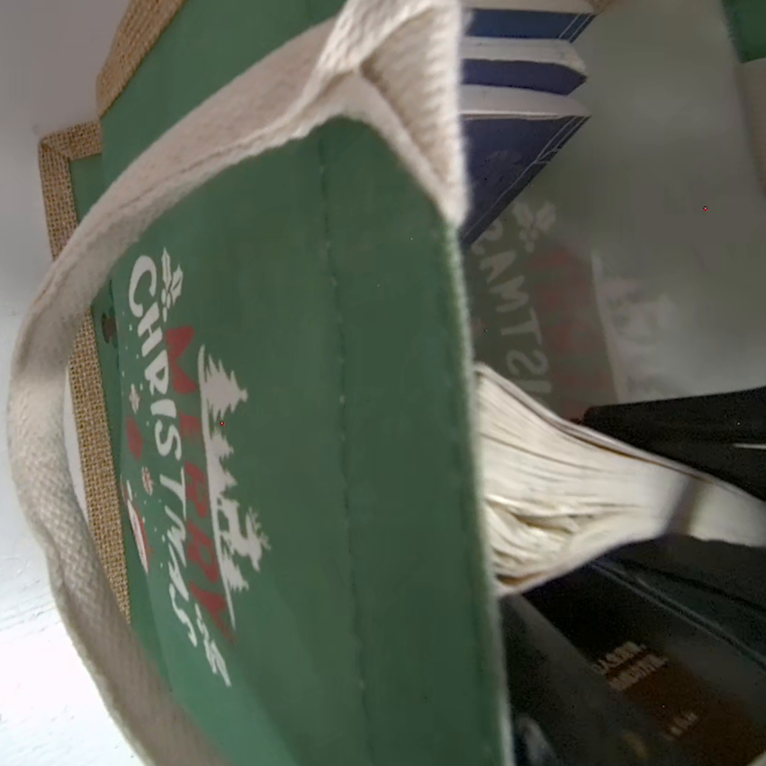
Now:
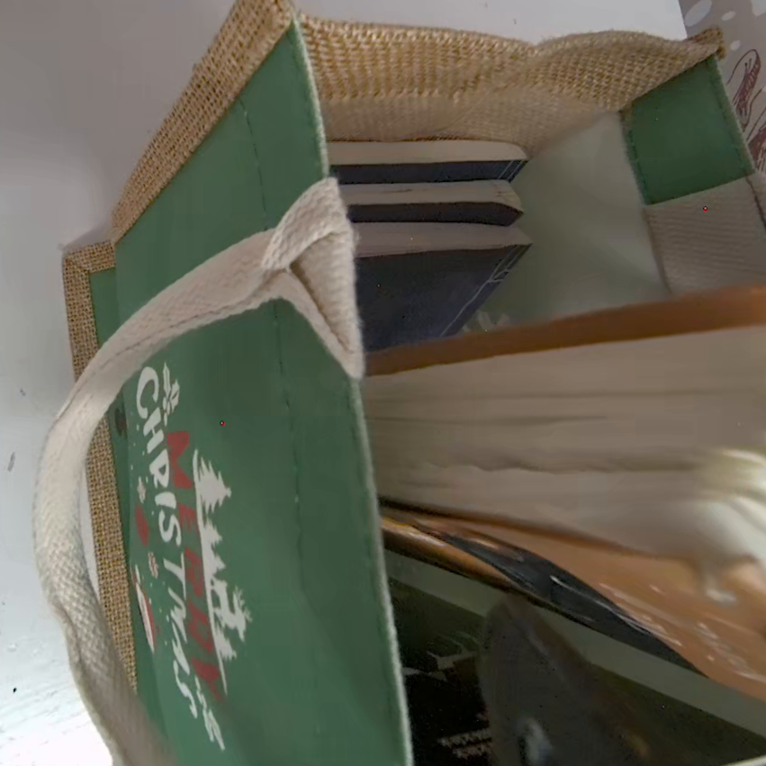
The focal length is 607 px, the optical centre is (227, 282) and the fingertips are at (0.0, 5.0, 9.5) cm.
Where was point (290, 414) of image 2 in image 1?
[337, 289]
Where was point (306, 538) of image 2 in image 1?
[353, 448]
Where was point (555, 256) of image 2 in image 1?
[613, 136]
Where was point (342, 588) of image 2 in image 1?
[407, 511]
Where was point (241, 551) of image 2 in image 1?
[256, 465]
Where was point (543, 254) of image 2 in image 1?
[598, 132]
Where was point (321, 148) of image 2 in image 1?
out of view
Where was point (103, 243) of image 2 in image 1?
[85, 125]
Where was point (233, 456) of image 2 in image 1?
[252, 352]
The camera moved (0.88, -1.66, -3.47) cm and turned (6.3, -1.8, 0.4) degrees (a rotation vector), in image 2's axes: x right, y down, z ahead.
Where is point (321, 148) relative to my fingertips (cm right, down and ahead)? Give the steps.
Same point in image 1: out of view, so can't triangulate
Estimated depth ≈ 12.3 cm
Right of the camera ≈ 1.9 cm
Down from the camera ≈ -2.5 cm
From the fingertips = (right, down, depth) - fingertips = (1.9, -2.5, 12.3) - (0.0, 5.0, 9.5) = (1.9, -7.5, 2.8) cm
Between the fingers? no
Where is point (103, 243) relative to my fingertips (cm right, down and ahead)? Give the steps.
Same point in image 1: (85, 125)
Lens distortion: small, but non-square pixels can throw off triangulation
Estimated depth ≈ 32.8 cm
Right of the camera = (x - centre x) · depth / focal length = (103 - 227) · 32.8 / 607 = -6.7 cm
Down from the camera = (y - centre y) · depth / focal length = (243 - 282) · 32.8 / 607 = -2.1 cm
From the fingertips = (right, down, depth) - fingertips = (-6.7, -2.1, 32.8) - (0.0, 5.0, 9.5) = (-6.7, -7.1, 23.3) cm
Between the fingers? no
